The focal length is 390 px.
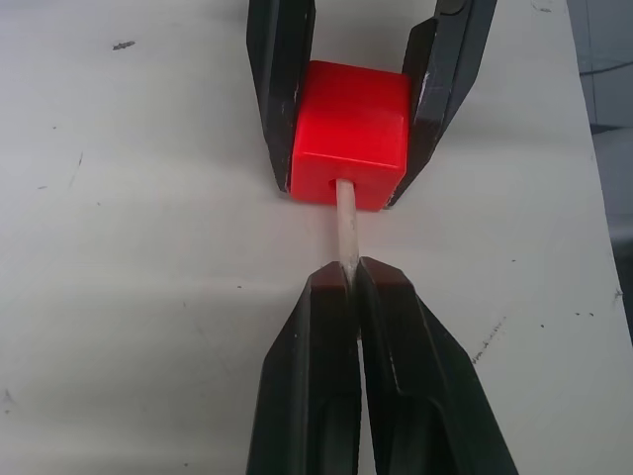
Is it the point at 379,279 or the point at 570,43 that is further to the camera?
the point at 570,43

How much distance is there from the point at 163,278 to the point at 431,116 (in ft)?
0.283

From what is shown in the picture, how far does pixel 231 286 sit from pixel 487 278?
7.6cm

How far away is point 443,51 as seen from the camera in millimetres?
95

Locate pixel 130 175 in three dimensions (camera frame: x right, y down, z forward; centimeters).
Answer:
(-5.9, -1.9, 12.3)

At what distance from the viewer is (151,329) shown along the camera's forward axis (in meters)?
0.107

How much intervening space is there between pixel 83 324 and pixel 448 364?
0.318 feet

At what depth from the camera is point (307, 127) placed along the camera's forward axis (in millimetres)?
99

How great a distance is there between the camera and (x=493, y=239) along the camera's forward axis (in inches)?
4.81

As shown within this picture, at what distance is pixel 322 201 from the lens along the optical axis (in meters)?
0.118

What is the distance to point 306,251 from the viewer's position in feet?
0.381

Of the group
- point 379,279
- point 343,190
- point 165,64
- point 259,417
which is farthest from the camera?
point 165,64

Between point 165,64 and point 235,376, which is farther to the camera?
point 165,64

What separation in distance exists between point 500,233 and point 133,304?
0.113m

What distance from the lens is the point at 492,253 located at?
121 mm

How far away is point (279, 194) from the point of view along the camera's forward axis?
0.400ft

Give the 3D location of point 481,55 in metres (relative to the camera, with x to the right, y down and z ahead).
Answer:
(0.041, -0.045, 0.095)

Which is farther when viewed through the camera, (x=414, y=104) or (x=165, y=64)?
(x=165, y=64)

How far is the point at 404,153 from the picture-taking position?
9.9 cm

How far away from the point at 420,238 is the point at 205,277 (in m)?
0.066

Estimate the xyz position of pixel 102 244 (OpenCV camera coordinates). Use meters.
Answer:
(-0.064, 0.002, 0.115)

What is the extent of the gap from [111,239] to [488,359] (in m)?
0.116

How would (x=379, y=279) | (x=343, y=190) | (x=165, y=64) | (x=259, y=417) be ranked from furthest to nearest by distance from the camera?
(x=165, y=64)
(x=343, y=190)
(x=379, y=279)
(x=259, y=417)
